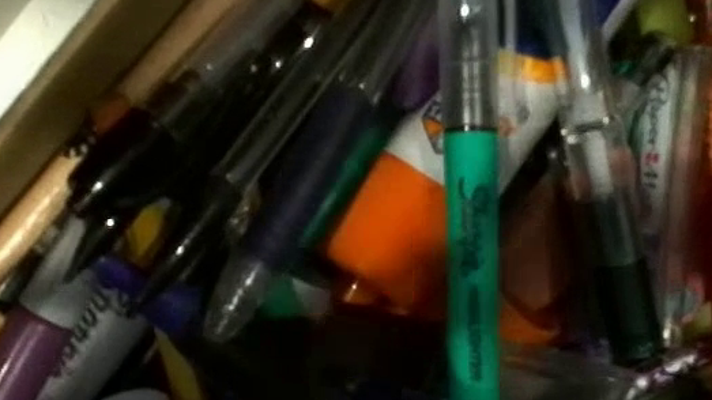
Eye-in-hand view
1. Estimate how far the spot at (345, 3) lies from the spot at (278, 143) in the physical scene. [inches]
~1.3 inches
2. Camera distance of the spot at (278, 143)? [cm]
~19.2 centimeters
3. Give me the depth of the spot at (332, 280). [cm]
~20.3 centimeters
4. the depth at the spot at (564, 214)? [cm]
~21.0 centimeters
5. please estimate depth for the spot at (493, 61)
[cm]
~19.2 centimeters
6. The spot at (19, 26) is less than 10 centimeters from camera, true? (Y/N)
N
